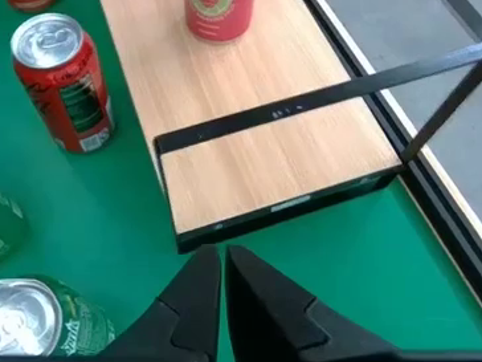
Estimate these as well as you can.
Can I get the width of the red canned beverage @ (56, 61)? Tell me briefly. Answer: The physical width of the red canned beverage @ (56, 61) comes out to 5.9 centimeters.
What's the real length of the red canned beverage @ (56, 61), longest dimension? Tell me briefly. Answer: The length of the red canned beverage @ (56, 61) is about 12.3 centimeters.
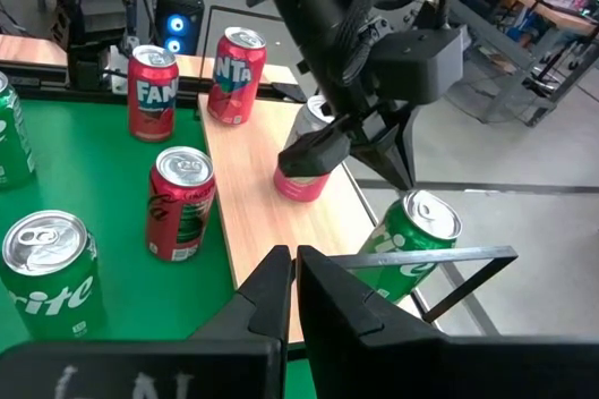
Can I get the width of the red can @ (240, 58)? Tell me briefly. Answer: The physical width of the red can @ (240, 58) comes out to 6.0 centimeters.
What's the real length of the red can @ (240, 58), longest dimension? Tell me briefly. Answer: The length of the red can @ (240, 58) is about 12.5 centimeters.
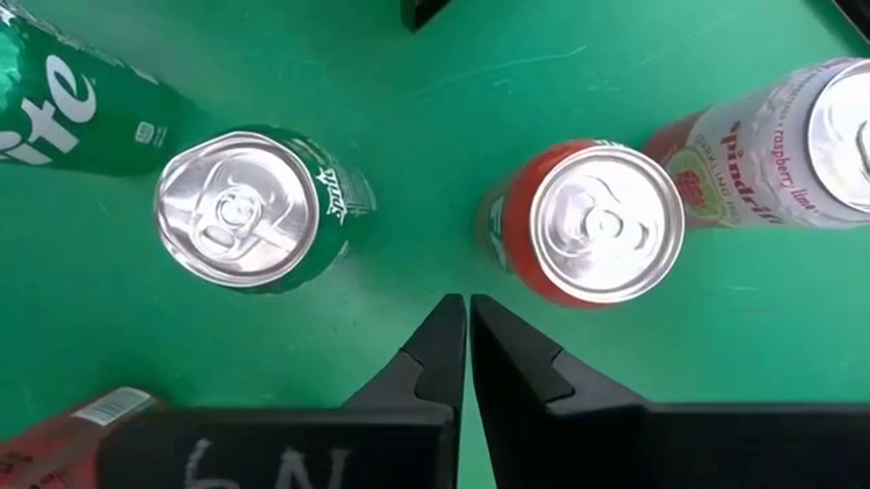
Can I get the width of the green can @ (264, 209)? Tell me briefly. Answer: The physical width of the green can @ (264, 209) comes out to 6.4 centimeters.
